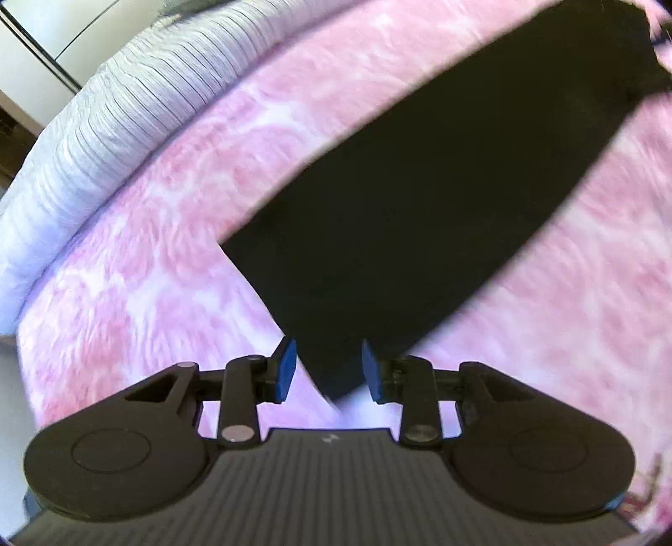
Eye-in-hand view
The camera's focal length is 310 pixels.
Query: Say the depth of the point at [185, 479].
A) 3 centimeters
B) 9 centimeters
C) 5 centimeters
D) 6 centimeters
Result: C
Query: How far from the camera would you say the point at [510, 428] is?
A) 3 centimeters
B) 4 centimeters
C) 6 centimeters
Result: C
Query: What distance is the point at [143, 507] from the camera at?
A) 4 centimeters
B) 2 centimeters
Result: A
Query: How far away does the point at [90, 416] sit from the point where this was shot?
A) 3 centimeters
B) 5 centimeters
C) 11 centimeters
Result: B
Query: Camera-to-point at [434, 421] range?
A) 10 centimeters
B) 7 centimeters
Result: B
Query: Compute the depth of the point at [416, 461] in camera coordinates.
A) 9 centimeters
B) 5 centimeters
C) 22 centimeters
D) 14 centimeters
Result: B
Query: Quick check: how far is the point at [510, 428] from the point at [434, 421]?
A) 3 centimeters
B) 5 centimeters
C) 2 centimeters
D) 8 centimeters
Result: C
